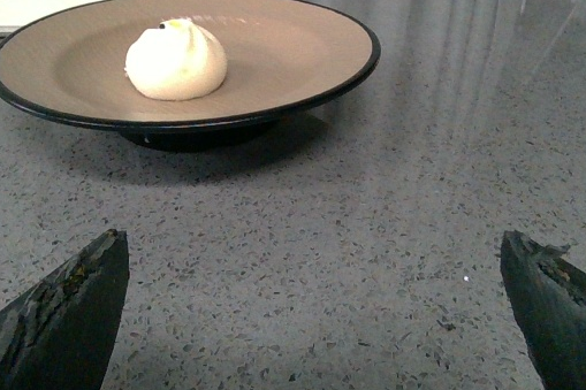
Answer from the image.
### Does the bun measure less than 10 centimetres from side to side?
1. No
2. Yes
2. Yes

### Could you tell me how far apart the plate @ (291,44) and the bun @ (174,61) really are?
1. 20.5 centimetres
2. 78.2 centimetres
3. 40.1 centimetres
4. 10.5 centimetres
4. 10.5 centimetres

